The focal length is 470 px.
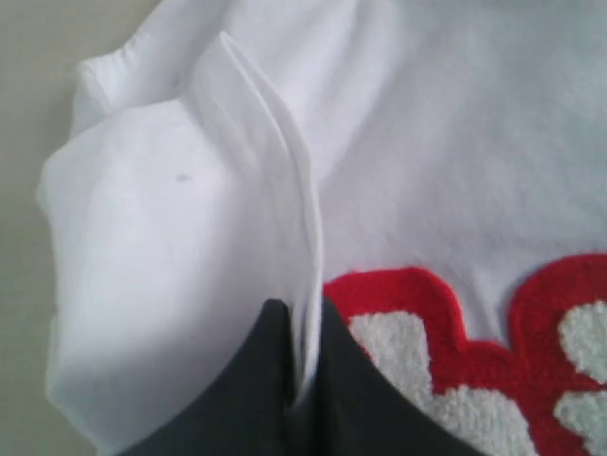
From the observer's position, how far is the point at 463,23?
13.6cm

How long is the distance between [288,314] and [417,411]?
0.132ft

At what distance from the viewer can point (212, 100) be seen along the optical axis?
0.540 feet

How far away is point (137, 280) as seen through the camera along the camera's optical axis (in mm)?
152

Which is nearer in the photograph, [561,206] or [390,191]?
[561,206]

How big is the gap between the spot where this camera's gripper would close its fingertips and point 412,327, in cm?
3.2

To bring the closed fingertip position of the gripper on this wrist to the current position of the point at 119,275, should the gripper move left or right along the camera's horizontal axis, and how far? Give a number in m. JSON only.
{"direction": "left", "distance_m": 0.058}

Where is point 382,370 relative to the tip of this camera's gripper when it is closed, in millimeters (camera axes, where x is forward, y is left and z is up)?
(11, -23, -14)

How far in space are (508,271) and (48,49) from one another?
0.260 metres

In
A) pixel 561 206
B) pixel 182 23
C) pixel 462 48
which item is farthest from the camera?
pixel 182 23

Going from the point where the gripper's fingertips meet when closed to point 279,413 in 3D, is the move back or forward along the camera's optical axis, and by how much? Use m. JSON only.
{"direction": "back", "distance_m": 0.050}

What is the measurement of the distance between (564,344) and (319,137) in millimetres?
87

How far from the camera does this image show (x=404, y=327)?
0.130 meters

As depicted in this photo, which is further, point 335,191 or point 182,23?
point 182,23

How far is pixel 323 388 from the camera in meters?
0.079

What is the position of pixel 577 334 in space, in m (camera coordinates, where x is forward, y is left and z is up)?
(0.110, -0.064, -0.030)

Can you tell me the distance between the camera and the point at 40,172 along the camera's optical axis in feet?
0.799

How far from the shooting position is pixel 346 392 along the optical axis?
0.249ft

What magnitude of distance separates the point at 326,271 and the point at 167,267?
54 mm

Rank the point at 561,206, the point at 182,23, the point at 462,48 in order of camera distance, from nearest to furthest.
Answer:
the point at 561,206, the point at 462,48, the point at 182,23

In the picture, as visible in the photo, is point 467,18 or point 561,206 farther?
point 467,18

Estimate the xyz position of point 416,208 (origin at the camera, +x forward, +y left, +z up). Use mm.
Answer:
(132, -33, 0)

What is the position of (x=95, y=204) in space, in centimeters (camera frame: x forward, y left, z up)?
(15.7, 6.9, 0.1)

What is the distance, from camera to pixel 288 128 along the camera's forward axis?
5.91 inches

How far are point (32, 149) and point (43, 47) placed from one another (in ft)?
0.197

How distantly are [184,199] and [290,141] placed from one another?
4.3cm

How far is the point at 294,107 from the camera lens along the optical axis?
0.494ft
